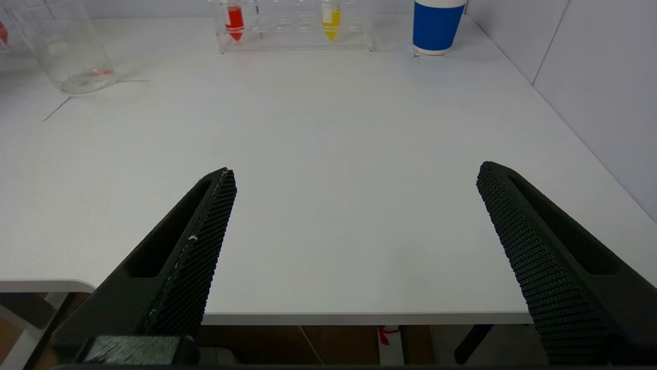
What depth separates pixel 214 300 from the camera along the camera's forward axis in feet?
0.731

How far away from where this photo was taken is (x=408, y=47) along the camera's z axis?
20.37 inches

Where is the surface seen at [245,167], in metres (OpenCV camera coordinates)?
(-0.082, -0.021, 0.320)

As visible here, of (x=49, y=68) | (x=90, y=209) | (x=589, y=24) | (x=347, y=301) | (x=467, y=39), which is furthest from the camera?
(x=467, y=39)

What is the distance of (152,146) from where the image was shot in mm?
346

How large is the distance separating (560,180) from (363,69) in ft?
0.926

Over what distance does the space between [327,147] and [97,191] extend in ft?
0.709

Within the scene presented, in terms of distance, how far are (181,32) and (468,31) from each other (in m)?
0.497

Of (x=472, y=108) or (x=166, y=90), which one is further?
(x=166, y=90)

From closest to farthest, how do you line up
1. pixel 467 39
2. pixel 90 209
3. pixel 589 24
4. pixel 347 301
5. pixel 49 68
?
pixel 347 301
pixel 90 209
pixel 589 24
pixel 49 68
pixel 467 39

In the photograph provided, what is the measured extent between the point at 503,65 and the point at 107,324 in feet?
1.756

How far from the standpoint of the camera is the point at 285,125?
0.369 m

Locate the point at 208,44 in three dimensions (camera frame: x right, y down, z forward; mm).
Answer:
(-199, -236, 541)

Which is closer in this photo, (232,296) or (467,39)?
(232,296)

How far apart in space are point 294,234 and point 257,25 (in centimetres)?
46.8

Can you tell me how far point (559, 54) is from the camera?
14.85 inches

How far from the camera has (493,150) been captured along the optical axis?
333mm

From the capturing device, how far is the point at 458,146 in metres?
0.339

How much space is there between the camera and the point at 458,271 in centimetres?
23.7

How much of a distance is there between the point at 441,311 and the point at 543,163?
0.646ft

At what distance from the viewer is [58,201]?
292mm

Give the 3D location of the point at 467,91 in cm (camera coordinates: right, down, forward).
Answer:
(17.2, -12.3, 41.8)
